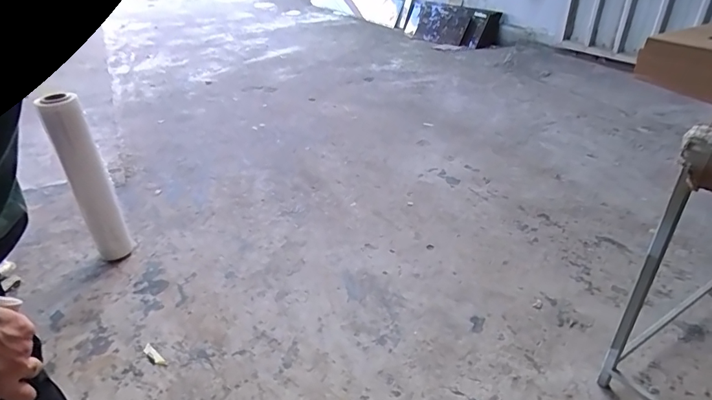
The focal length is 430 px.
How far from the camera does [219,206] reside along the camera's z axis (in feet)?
5.376

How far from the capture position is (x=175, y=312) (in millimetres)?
1206

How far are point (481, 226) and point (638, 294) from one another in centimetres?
69.4

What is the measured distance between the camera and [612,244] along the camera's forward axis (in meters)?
1.399

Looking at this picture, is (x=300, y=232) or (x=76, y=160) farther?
(x=300, y=232)

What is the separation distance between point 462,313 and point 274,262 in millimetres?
587

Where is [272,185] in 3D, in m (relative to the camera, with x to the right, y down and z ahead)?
(-0.338, -0.059, 1.759)

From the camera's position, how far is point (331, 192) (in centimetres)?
174.5

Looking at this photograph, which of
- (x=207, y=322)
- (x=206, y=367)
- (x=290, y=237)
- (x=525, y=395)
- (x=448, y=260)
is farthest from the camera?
(x=290, y=237)

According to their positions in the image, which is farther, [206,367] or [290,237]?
[290,237]

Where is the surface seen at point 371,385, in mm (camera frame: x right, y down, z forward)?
(36, 417, 974)

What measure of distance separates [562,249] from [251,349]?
97.8cm

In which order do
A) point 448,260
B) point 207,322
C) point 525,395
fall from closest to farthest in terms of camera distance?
point 525,395 < point 207,322 < point 448,260

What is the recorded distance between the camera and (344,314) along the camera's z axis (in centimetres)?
115.8

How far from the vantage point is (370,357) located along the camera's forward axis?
104.1 centimetres

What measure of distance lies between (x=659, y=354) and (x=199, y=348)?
110.9cm

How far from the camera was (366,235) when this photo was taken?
150.2cm

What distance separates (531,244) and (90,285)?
1357mm

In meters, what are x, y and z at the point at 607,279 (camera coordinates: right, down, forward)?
(0.708, 0.223, 1.219)

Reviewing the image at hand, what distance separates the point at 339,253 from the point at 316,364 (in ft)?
1.405

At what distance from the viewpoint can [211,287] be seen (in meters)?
1.283

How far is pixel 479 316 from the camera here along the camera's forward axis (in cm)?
114.7
